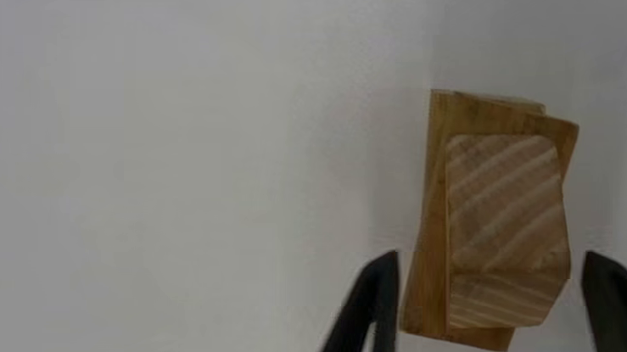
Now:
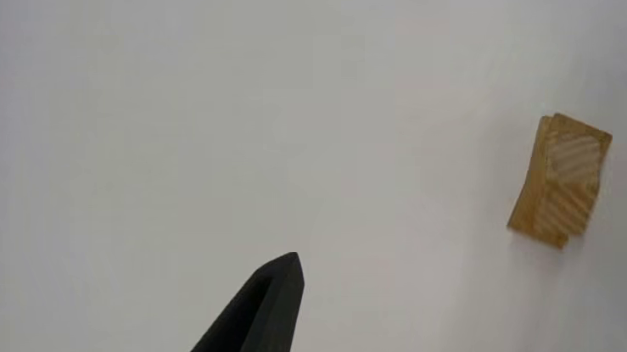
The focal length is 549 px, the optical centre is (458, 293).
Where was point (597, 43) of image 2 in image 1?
out of view
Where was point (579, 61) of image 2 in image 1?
out of view
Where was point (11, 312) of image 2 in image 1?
out of view
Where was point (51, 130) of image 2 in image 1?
out of view
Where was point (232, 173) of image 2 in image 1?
out of view
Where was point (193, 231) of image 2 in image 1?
out of view
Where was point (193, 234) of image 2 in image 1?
out of view
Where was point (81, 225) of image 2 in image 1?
out of view
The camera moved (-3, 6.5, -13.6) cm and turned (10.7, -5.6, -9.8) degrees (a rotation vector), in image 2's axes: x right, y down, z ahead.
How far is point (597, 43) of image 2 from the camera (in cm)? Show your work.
Same point in image 1: out of view, so can't triangulate
Depth ≈ 29.0 cm
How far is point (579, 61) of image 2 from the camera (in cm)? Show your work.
Same point in image 1: out of view, so can't triangulate
Depth ≈ 29.2 cm
